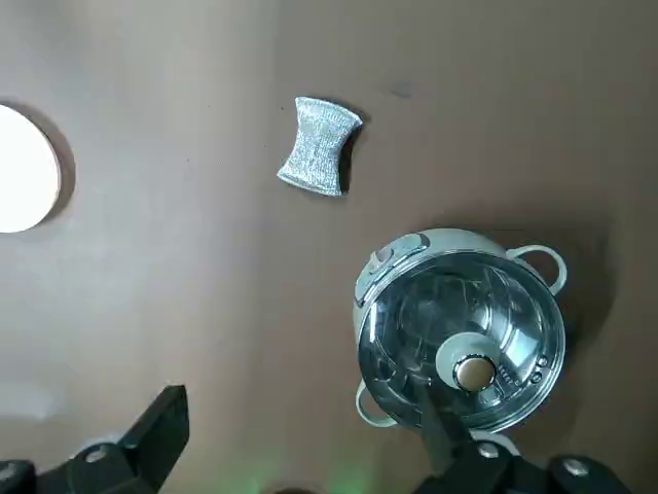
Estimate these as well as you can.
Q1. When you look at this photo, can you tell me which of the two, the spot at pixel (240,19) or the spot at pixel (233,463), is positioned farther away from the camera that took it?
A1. The spot at pixel (233,463)

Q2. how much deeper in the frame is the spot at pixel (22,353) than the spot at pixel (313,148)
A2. 10.5cm

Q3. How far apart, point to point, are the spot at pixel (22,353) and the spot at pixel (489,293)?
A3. 74.2cm

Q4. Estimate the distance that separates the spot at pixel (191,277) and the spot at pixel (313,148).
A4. 26.7cm

